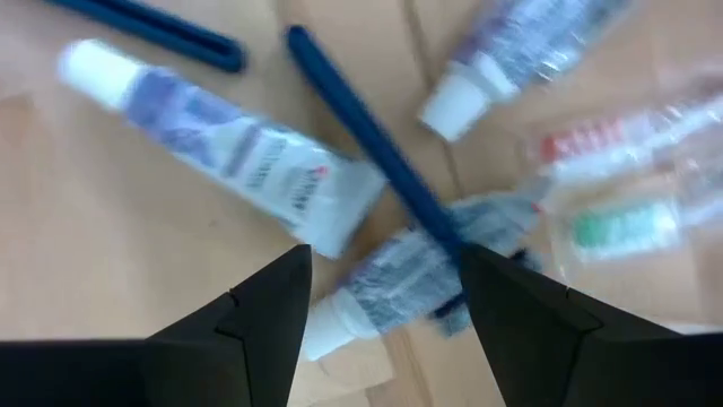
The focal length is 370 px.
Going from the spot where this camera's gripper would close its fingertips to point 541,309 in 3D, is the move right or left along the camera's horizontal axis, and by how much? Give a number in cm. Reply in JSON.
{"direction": "right", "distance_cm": 2.4}

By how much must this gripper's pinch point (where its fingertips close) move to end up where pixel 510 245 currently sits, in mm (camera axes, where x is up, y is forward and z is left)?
(4, 17, -41)

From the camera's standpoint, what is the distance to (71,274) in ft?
0.431

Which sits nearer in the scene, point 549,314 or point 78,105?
point 549,314

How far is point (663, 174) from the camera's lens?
14.3cm

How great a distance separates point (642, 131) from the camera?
0.459ft

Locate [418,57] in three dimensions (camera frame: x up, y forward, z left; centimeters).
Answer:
(5.3, 13.1, -2.1)

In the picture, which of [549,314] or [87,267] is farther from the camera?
[87,267]

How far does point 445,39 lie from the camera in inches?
5.17

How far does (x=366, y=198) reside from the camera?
0.427 feet

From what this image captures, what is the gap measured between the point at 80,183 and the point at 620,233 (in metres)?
0.192

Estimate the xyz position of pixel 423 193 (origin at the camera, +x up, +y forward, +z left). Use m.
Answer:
(0.003, 0.120, -0.021)

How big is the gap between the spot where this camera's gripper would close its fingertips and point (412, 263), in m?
0.015

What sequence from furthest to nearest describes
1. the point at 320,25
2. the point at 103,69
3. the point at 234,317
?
the point at 320,25 > the point at 103,69 > the point at 234,317

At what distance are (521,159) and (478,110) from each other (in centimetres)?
3.1

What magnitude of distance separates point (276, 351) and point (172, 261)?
0.079m

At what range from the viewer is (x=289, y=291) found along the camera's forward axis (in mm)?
82

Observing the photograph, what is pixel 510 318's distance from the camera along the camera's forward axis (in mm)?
80

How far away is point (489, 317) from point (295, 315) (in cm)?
4.7

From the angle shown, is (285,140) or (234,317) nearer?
(234,317)

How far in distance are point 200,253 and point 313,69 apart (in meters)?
0.077

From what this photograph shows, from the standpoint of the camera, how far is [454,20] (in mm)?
131

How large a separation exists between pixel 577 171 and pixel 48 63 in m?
0.191

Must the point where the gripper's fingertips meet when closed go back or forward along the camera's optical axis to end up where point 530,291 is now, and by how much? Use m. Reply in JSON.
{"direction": "back", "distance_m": 0.035}

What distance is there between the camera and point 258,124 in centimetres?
11.5

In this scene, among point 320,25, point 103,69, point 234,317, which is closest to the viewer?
point 234,317

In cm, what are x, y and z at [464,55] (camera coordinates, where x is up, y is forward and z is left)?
(4.7, 11.7, -3.4)
